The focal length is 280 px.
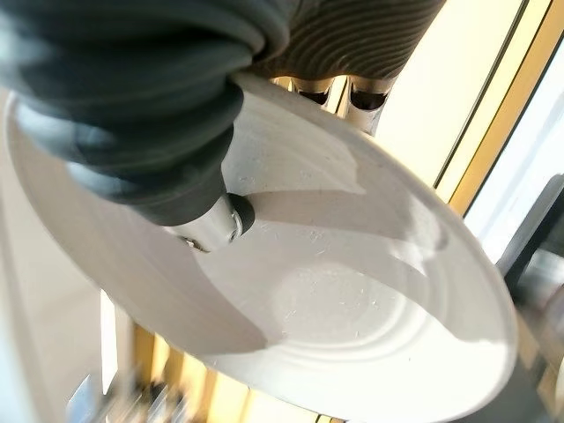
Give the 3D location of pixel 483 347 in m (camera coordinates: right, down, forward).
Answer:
(0.092, 0.052, 0.119)

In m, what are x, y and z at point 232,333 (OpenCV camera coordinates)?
(-0.028, 0.082, 0.211)

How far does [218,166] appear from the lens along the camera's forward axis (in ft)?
0.247

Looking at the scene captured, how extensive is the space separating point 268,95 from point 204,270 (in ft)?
0.461

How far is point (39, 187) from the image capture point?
139 mm

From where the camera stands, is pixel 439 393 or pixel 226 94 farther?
pixel 439 393

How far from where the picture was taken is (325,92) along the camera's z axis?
0.116 meters

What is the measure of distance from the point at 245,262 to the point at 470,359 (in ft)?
0.410

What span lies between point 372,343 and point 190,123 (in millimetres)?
163

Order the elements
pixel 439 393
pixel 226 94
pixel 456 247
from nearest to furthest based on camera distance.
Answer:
pixel 226 94 → pixel 456 247 → pixel 439 393

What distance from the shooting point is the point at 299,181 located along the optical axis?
116 mm

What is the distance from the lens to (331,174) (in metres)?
0.103

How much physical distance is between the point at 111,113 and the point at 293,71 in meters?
0.058

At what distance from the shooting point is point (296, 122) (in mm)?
81

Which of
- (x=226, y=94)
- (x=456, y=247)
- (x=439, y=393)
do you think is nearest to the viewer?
(x=226, y=94)

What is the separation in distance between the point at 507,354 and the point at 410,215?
7.4cm

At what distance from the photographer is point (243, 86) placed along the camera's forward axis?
0.232ft

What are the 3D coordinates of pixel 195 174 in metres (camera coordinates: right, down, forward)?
(-0.018, -0.012, 0.067)

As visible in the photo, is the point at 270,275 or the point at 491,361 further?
the point at 270,275

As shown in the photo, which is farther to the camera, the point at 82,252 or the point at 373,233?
the point at 82,252

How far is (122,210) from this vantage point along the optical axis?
16.3 centimetres

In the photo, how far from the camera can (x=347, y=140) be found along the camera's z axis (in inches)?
2.94
